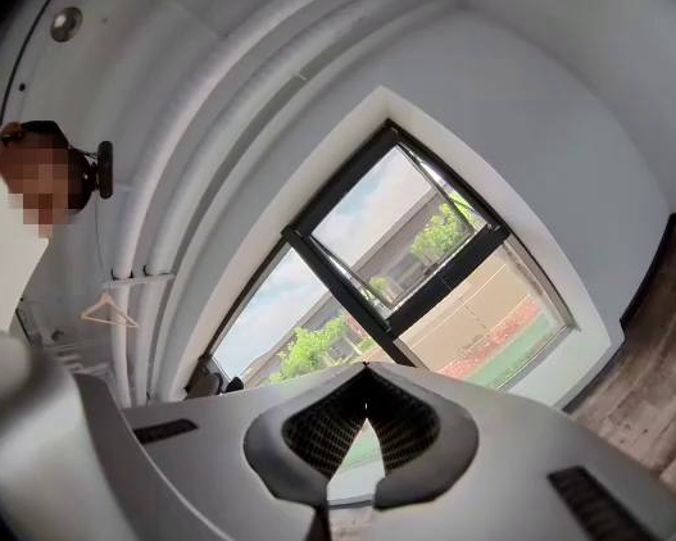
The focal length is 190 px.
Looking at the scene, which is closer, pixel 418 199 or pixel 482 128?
pixel 482 128

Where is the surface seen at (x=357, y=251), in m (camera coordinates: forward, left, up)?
(1.145, -0.113, 0.111)

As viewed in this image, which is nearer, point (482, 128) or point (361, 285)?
point (482, 128)

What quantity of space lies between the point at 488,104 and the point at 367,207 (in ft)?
2.647

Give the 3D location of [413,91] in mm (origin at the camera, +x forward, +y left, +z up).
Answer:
(632, -310, 801)

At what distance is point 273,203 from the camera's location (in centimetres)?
92.4

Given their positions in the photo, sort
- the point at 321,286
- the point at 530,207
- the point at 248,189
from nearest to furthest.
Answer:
the point at 530,207 → the point at 248,189 → the point at 321,286

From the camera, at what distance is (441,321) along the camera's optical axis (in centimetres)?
101.9

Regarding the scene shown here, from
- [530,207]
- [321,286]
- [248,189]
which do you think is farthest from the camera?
[321,286]

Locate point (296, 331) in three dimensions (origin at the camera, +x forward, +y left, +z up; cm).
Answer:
(132.4, 29.0, -42.3)

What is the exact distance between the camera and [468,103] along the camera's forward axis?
0.555m

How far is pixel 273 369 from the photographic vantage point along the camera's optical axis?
4.761ft

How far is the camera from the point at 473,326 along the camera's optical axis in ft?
3.151

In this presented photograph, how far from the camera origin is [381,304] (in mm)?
1132

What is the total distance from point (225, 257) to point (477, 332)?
1.546 m

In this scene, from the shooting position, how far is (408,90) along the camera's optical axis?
638mm

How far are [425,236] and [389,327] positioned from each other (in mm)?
572

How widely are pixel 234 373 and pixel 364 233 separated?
5.632 ft

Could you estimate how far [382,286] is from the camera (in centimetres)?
113.6

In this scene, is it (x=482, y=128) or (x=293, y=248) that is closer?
(x=482, y=128)

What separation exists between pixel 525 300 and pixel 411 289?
72.7cm

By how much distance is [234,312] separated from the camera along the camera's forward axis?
4.377 ft

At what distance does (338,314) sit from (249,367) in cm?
100.9
